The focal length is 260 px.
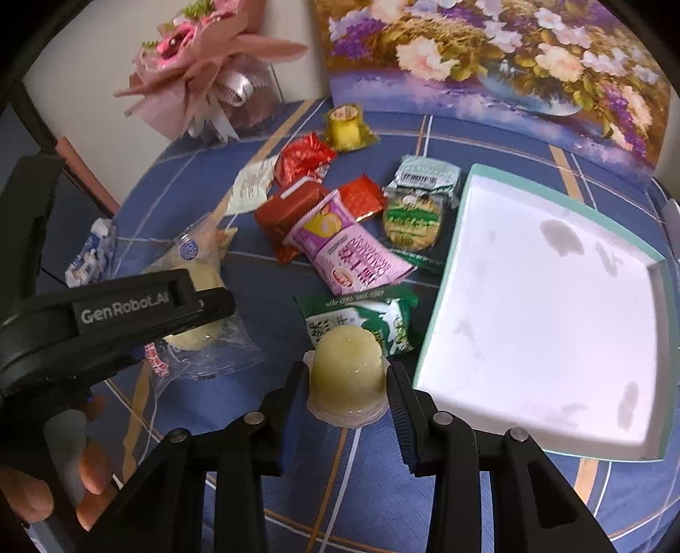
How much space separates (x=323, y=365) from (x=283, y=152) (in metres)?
0.236

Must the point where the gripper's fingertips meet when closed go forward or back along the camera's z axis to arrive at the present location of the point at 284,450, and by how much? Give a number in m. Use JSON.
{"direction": "back", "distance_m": 0.062}

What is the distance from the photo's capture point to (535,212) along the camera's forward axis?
0.208 metres

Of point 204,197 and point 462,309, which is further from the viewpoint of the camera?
point 204,197

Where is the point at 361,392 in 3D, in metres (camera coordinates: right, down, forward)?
(0.008, 0.043, 0.114)

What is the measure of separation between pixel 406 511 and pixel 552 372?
0.495 feet

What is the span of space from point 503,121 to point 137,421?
24.47 inches

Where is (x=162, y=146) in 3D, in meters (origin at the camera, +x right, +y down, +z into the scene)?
(-0.519, -0.435, 0.510)

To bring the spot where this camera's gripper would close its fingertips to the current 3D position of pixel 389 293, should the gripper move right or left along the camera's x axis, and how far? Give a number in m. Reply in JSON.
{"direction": "right", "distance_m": 0.029}

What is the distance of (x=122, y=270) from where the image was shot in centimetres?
30.9

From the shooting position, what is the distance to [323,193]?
0.741ft

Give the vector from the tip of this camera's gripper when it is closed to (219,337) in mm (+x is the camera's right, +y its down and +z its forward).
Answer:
(-74, -14, 8)

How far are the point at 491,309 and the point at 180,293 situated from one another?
0.665ft

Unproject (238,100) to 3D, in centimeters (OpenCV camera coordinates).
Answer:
(-14.8, -27.7, 26.2)

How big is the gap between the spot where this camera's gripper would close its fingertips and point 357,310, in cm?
4.4

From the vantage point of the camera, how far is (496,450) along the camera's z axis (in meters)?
0.061

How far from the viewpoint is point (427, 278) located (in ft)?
0.678

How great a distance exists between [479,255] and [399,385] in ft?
0.523

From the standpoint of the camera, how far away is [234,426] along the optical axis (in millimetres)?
70

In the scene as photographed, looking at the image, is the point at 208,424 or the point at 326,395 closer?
the point at 326,395

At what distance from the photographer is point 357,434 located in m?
0.167

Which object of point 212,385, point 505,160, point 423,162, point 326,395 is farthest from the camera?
point 505,160

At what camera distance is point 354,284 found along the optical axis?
0.611 feet

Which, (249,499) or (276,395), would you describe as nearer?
(249,499)

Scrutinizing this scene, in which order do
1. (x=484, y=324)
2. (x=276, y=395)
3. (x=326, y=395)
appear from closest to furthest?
(x=276, y=395)
(x=326, y=395)
(x=484, y=324)

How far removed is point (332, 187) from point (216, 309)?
20.1cm

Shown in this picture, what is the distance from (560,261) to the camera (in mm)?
183
